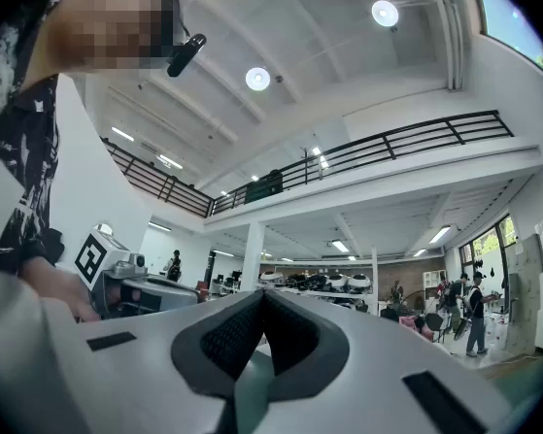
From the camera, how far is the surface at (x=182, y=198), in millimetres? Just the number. 4537
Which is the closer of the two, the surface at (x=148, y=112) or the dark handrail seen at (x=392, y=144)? dark handrail seen at (x=392, y=144)
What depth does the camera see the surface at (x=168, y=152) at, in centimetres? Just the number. 602.6
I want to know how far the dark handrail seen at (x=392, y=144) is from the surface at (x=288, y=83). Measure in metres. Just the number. 3.518
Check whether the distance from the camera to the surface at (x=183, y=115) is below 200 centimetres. Nope.
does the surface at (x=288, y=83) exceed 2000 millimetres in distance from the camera Yep.
